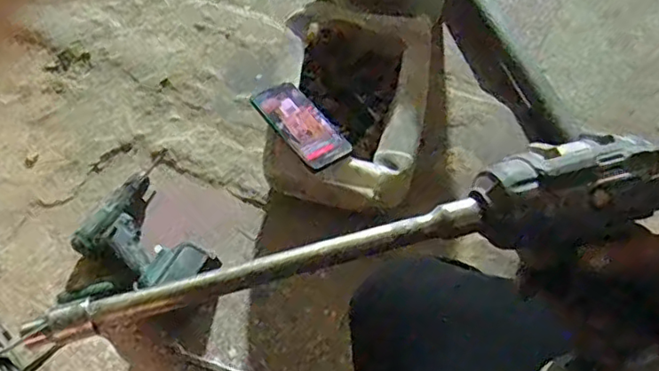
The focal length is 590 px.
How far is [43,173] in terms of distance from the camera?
3.387 ft

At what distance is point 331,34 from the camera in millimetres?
1037

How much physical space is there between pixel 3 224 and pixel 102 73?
1.091ft

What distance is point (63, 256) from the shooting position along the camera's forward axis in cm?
96.2

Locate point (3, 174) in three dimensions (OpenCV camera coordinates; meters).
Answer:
(-0.578, -0.020, 1.042)

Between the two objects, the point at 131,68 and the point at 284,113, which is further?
the point at 131,68

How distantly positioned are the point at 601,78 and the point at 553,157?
813mm

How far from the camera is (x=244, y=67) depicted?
1.122m

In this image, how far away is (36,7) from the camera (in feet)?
4.055

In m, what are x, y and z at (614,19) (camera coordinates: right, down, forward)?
(0.550, -0.320, 1.132)

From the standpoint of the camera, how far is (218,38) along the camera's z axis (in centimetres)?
114.2

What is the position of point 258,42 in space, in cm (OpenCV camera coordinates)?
(-13.7, -27.9, 114.1)

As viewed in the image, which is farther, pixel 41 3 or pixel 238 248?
pixel 41 3

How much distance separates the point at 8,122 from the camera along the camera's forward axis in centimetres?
109.1

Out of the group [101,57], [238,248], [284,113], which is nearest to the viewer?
[284,113]

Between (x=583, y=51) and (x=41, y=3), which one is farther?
(x=41, y=3)

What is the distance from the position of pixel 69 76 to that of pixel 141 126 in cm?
19.8

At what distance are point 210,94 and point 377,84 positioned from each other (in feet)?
1.019

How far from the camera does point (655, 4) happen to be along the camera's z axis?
45.53 inches

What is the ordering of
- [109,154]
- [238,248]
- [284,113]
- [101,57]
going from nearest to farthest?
[284,113], [238,248], [109,154], [101,57]

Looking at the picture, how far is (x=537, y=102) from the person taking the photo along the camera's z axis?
3.360ft

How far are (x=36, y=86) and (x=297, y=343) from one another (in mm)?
711

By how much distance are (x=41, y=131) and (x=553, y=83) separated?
3.068ft
